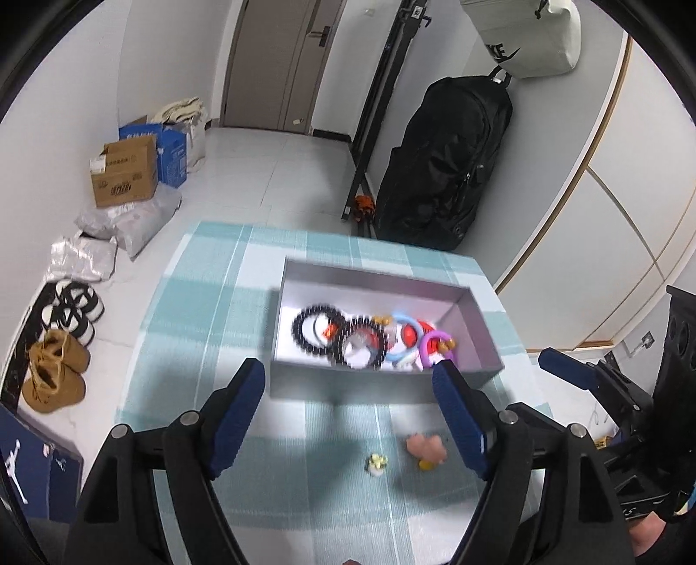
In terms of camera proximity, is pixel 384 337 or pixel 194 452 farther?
pixel 384 337

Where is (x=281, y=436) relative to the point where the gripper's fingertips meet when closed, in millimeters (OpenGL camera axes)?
(-47, -67, -41)

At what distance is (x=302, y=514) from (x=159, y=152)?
1.265m

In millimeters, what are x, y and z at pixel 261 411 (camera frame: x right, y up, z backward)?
(-64, -86, -180)

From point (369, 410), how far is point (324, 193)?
131.2 centimetres

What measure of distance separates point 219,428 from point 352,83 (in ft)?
8.148

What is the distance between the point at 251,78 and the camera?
1.597m

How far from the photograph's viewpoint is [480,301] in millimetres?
342

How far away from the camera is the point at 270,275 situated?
278mm

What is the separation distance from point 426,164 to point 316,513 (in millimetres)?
535

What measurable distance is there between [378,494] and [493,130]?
556mm

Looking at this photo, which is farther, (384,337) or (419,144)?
(419,144)

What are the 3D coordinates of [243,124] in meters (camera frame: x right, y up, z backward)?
(-0.930, 1.541, -1.911)

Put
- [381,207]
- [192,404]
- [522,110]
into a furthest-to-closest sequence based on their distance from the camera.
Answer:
[381,207] → [522,110] → [192,404]

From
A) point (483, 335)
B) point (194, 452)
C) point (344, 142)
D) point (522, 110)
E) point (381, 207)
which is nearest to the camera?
point (194, 452)

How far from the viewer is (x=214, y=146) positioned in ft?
4.996

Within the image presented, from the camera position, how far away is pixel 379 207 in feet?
2.156

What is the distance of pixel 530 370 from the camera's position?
0.274 meters

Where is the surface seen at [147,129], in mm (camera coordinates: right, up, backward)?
(-845, 707, -724)

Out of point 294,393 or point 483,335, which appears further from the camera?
point 483,335

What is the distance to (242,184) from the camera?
3.981ft

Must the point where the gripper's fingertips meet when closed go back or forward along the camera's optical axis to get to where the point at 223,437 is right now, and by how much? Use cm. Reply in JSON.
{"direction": "back", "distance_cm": 6.3}

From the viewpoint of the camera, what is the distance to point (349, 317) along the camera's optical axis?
26.0 centimetres

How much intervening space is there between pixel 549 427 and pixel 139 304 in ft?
2.963

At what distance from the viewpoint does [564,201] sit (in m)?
0.322

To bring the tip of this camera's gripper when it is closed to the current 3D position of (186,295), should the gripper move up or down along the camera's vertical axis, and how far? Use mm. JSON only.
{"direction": "up", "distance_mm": 35}

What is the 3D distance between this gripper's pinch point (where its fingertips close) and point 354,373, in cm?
3.4
